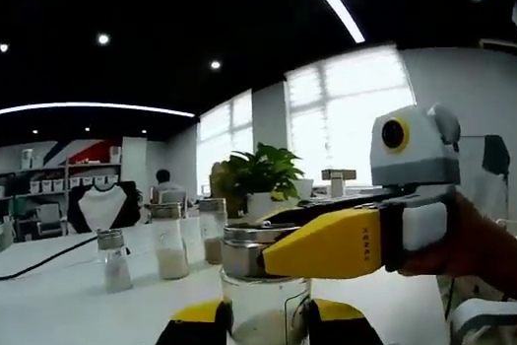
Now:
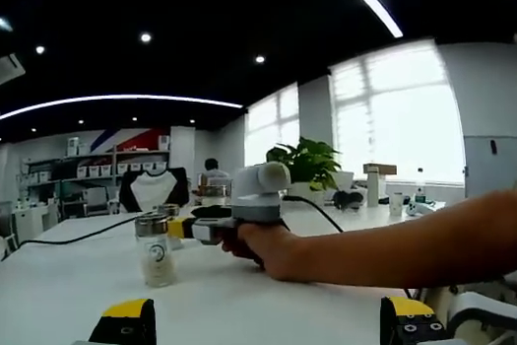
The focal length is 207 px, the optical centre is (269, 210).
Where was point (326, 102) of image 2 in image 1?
[280, 108]
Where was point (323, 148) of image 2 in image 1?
[284, 154]
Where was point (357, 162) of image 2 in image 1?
[313, 168]
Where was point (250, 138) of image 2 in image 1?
[202, 148]
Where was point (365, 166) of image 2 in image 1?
[325, 172]
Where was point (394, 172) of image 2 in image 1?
[353, 177]
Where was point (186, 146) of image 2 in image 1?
[137, 158]
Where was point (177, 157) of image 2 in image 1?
[129, 169]
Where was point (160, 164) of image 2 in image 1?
[111, 177]
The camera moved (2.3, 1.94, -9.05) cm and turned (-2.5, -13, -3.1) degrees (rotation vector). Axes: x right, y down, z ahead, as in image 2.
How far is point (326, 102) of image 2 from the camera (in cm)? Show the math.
Same point in image 1: (280, 108)
Lens distortion: too large to triangulate
Depth ≈ 260.4 cm
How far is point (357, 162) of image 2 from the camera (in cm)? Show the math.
Same point in image 1: (313, 168)
Lens distortion: too large to triangulate
Depth ≈ 239.3 cm
